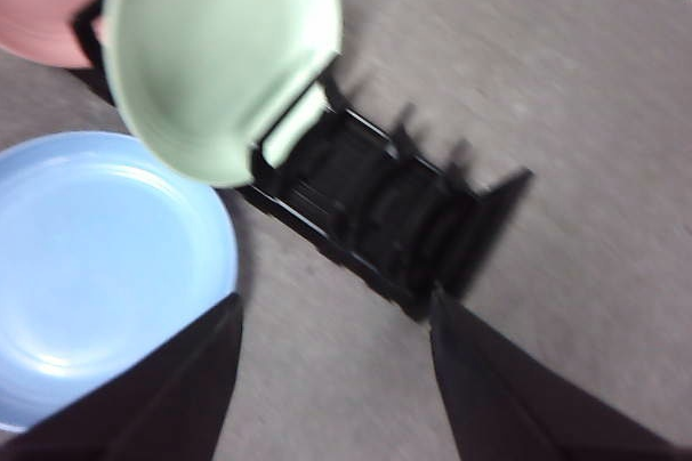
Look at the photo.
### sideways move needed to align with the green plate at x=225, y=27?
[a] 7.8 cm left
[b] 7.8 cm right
[a]

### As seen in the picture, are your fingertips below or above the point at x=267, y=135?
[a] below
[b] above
[a]

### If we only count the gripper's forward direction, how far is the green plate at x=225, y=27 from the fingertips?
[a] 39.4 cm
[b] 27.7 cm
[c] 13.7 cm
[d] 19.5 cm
[b]

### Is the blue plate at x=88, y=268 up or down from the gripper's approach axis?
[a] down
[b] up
[a]

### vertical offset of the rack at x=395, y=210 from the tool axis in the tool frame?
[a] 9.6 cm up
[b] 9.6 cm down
[b]

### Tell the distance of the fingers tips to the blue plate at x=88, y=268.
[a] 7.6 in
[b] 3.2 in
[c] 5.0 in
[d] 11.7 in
[d]

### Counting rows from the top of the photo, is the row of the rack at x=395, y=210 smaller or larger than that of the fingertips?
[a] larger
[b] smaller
[b]

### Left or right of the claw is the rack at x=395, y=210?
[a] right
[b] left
[a]

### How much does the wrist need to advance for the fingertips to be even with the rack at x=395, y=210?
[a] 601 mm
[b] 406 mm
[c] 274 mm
[c]

